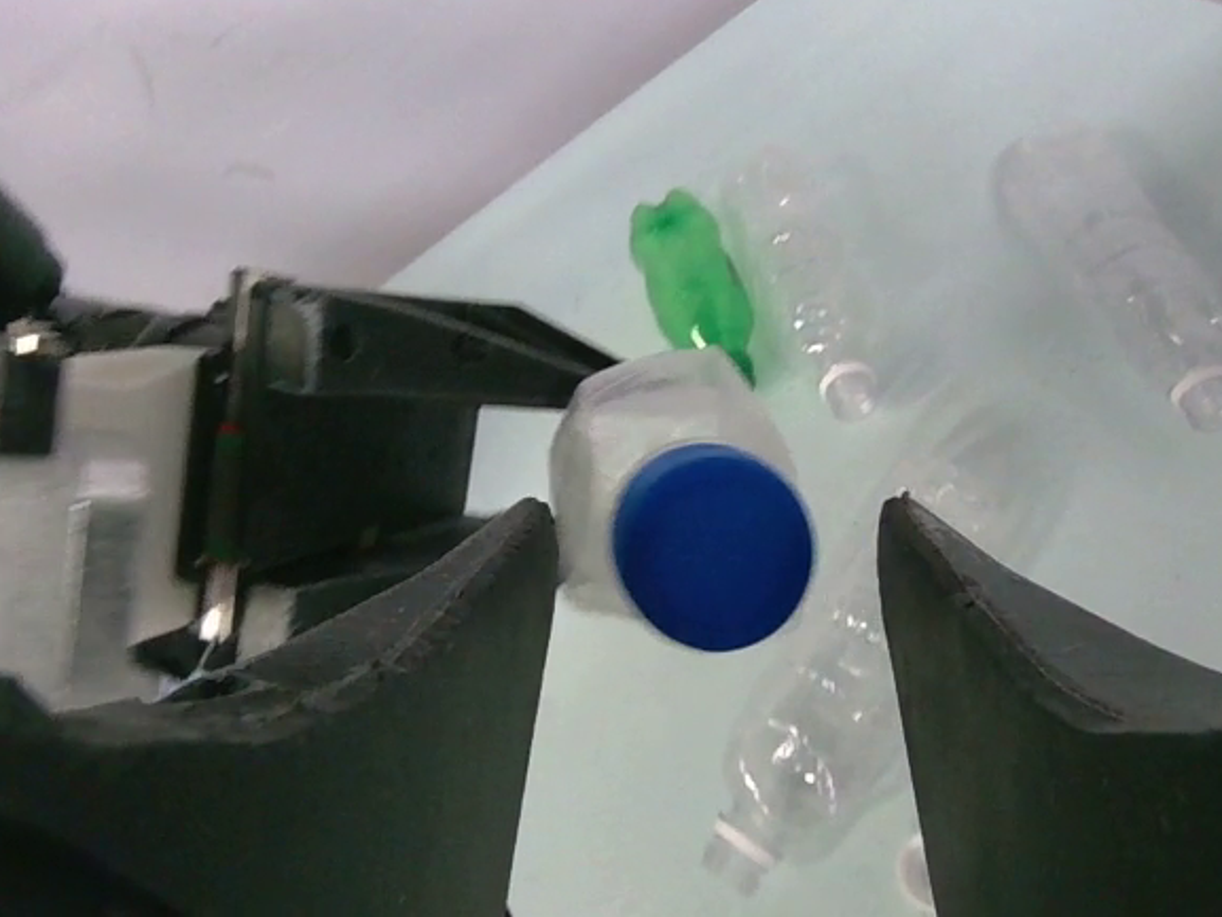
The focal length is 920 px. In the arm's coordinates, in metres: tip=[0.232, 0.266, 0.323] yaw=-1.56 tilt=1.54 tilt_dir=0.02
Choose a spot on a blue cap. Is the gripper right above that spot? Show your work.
Blue cap: at (712, 541)
Where the gripper would land: (712, 519)
Offset right in the picture ≈ 0.005 m
Offset up in the picture ≈ -0.012 m
Picture right, in the arm's axes = (cos(yaw), sin(yaw)) = (cos(-1.56), sin(-1.56)) = (0.011, -1.000)
Picture up, in the arm's axes = (-sin(yaw), cos(yaw)) = (1.000, 0.011)
Move = offset right × picture right + offset up × picture up = 0.005 × (0.011, -1.000) + (-0.012) × (1.000, 0.011) = (-0.012, -0.005) m
New position = tip + move = (0.232, 0.266) + (-0.012, -0.005) = (0.220, 0.261) m
Length of the move = √((-0.012)² + (-0.005)²) = 0.013 m
Lined up (within 0.02 m)? 0.013 < 0.02, so yes
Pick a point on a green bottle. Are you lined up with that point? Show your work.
Green bottle: at (699, 301)
Where the gripper would land: (712, 519)
Offset right in the picture ≈ -0.099 m
Offset up in the picture ≈ 0.313 m
Picture right, in the arm's axes = (cos(yaw), sin(yaw)) = (cos(-1.56), sin(-1.56)) = (0.011, -1.000)
Picture up, in the arm's axes = (-sin(yaw), cos(yaw)) = (1.000, 0.011)
Move = offset right × picture right + offset up × picture up = -0.099 × (0.011, -1.000) + 0.313 × (1.000, 0.011) = (0.312, 0.102) m
New position = tip + move = (0.232, 0.266) + (0.312, 0.102) = (0.544, 0.368) m
Length of the move = √(0.312² + 0.102²) = 0.328 m
Lined up (within 0.02 m)? 0.328 ≥ 0.02, so no
